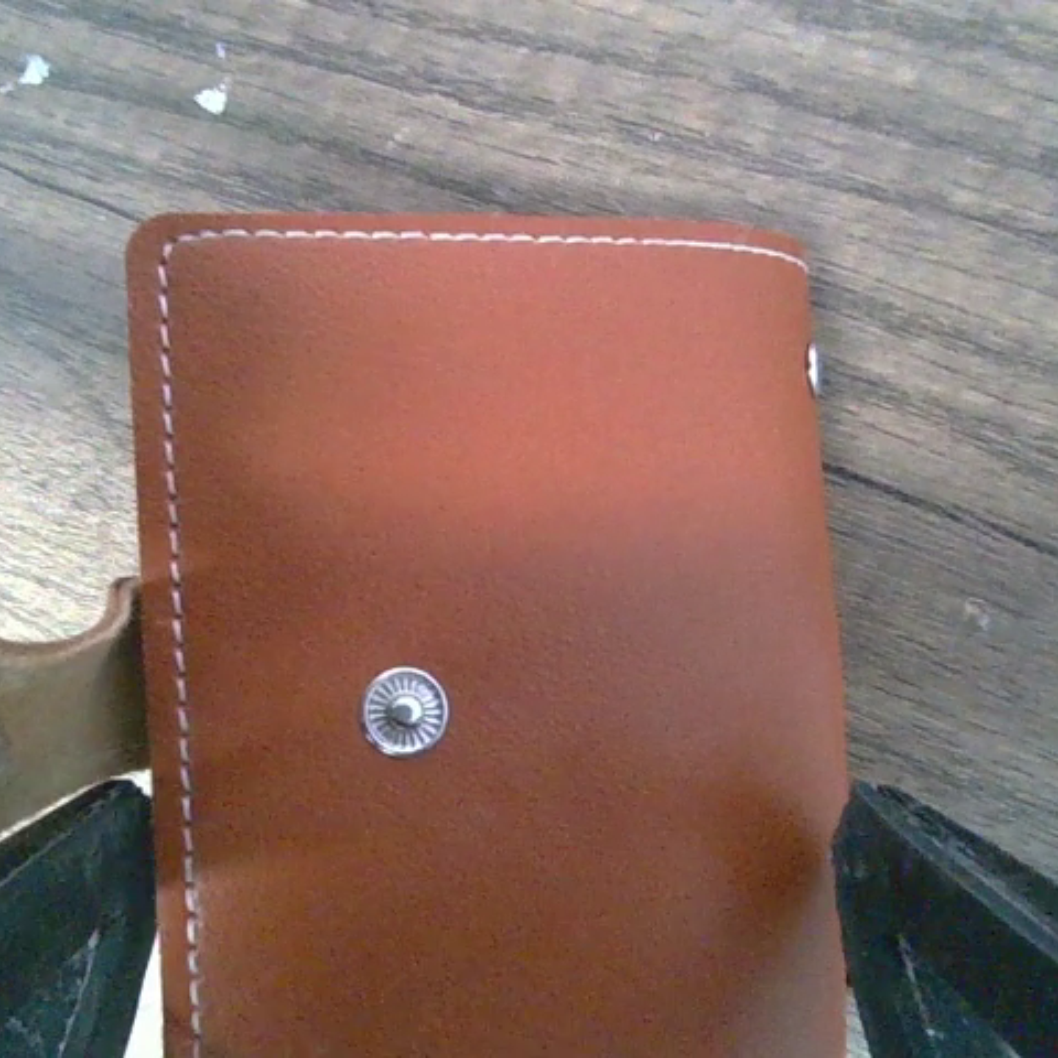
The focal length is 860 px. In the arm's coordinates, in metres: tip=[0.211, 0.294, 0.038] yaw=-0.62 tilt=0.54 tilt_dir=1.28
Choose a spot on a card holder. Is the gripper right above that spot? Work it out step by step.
Card holder: at (497, 726)
Going straight down, the gripper lands at: (499, 839)
Gap right in the picture: about 0.002 m
Gap up in the picture: about 0.013 m
Picture right, in the arm's axes = (cos(yaw), sin(yaw)) = (cos(-0.62), sin(-0.62)) = (0.814, -0.581)
Picture up, in the arm's axes = (-sin(yaw), cos(yaw)) = (0.581, 0.814)
Move = gap right * picture right + gap up * picture up = 0.002 * (0.814, -0.581) + 0.013 * (0.581, 0.814) = (0.009, 0.009) m
Goal = tip + move = (0.211, 0.294) + (0.009, 0.009) = (0.220, 0.303) m
Distance to move = sqrt(0.009^2 + 0.009^2) = 0.013 m
Lined up (within 0.02 m)? 0.013 < 0.02, so yes
